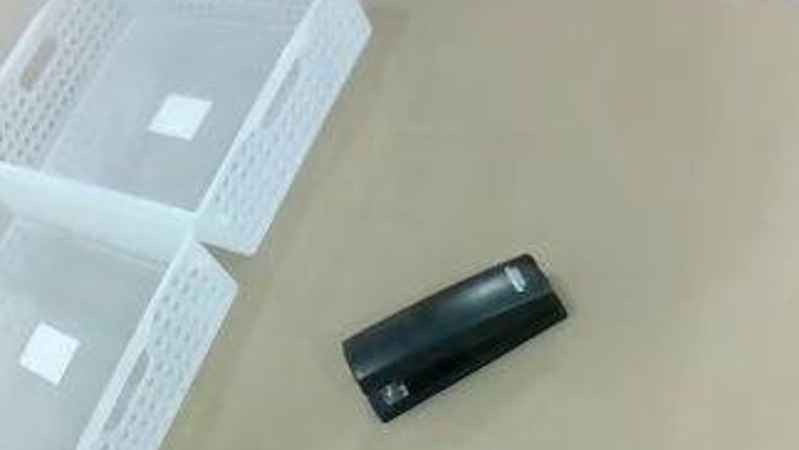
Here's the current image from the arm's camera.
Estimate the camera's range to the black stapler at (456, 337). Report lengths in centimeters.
Depth: 45.7 centimeters.

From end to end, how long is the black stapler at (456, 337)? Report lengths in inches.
It's about 4.4 inches long.

